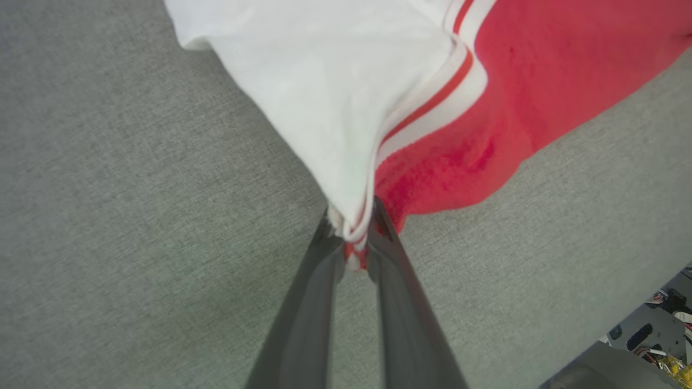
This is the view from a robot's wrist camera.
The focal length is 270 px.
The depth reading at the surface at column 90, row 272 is 0.110 meters.
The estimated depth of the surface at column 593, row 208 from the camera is 0.143 meters.
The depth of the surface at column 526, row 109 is 0.129 meters.
